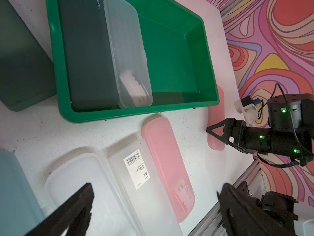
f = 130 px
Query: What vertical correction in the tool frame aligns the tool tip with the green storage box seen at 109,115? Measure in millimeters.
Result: up by 8
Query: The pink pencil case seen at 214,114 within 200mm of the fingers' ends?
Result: no
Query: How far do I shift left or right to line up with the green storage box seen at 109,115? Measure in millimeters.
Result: left by 63
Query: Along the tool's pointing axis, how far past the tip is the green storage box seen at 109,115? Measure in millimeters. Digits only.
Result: 97
